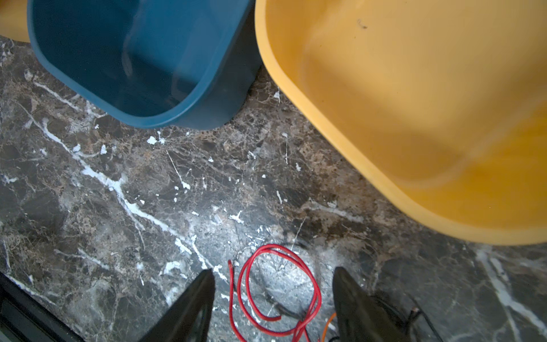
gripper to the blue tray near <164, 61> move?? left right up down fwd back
It needs 10.0 cm left, 9.2 cm up and 14.3 cm forward.

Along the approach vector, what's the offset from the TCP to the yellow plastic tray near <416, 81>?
7.9 cm.

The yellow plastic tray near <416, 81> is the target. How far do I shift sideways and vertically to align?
Shift it 10.0 cm right and 7.9 cm up.

